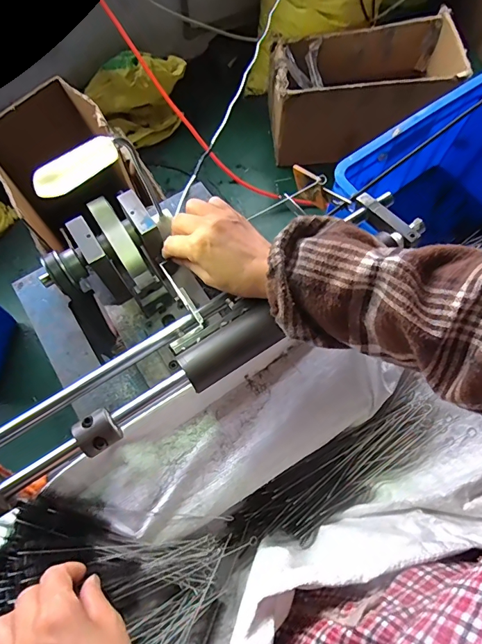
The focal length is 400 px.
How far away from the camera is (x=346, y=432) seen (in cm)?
50.5

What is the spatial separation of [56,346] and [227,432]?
250 millimetres

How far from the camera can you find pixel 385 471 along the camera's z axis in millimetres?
501

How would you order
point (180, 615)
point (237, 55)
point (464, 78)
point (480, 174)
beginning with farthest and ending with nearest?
point (237, 55), point (464, 78), point (480, 174), point (180, 615)

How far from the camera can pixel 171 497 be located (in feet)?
1.494

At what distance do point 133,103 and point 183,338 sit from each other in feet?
3.835

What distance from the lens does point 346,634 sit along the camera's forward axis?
32.8 centimetres

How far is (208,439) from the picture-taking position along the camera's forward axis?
18.62 inches

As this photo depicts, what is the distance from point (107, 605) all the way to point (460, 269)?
38.8cm

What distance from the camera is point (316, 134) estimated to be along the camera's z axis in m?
1.204

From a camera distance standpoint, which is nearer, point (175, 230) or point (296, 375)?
point (175, 230)

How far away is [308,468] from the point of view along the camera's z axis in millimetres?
494

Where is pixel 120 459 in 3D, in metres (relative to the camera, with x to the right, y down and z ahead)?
(-0.134, 0.153, 0.451)

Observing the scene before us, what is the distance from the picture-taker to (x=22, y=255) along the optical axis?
128.5 centimetres

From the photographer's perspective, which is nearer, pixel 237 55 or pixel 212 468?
pixel 212 468

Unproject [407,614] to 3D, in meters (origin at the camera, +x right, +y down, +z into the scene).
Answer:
(0.132, 0.232, 0.322)

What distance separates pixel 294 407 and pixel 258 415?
0.147ft

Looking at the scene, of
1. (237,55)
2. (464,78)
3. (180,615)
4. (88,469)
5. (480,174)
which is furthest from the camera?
(237,55)

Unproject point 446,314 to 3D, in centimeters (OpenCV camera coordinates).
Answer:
(15.8, -0.6, 31.1)

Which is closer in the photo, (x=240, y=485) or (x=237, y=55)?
(x=240, y=485)

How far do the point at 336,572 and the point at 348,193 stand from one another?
567 millimetres

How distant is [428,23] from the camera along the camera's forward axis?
1.194 meters

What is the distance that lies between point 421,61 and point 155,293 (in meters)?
1.315
